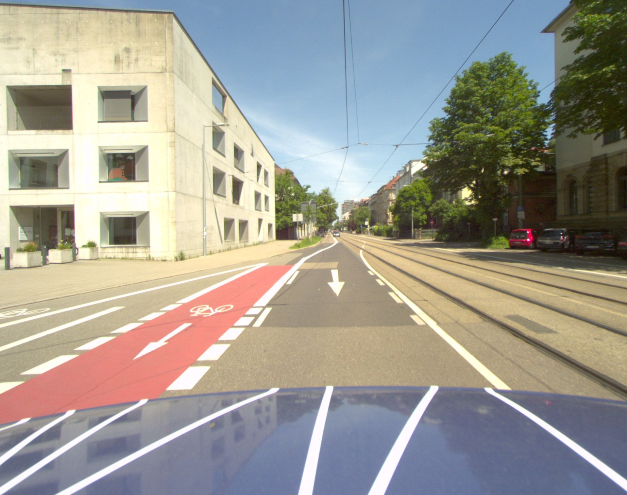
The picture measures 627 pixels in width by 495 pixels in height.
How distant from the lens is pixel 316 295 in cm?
810

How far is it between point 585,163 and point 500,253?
10.6 metres

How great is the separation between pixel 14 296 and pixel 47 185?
14.5m

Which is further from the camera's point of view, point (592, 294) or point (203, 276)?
point (203, 276)

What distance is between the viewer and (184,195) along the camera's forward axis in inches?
718

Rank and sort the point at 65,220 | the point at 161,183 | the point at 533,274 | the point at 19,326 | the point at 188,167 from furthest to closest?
the point at 65,220, the point at 188,167, the point at 161,183, the point at 533,274, the point at 19,326

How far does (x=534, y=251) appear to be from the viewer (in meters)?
21.0

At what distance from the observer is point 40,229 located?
64.3 ft

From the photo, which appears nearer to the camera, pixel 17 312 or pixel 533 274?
pixel 17 312

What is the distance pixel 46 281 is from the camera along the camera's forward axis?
11454 millimetres

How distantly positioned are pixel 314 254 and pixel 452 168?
14023 millimetres

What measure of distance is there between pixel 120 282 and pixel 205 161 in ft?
38.5

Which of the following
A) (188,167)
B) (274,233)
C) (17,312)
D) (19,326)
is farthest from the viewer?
(274,233)

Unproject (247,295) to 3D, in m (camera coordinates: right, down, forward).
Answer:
(-1.76, 1.26, 8.53)

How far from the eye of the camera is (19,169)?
59.5ft

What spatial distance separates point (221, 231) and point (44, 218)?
410 inches

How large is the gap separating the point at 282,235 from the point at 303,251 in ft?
84.7

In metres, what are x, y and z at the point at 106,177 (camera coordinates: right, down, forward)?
(-11.52, -3.96, 17.83)

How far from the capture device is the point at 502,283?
960cm

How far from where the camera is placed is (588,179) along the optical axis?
22.9m

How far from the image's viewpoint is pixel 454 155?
88.6 ft

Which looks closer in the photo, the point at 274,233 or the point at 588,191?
the point at 588,191

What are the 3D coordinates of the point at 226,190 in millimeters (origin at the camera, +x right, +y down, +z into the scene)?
(-6947, -4650, 25253)
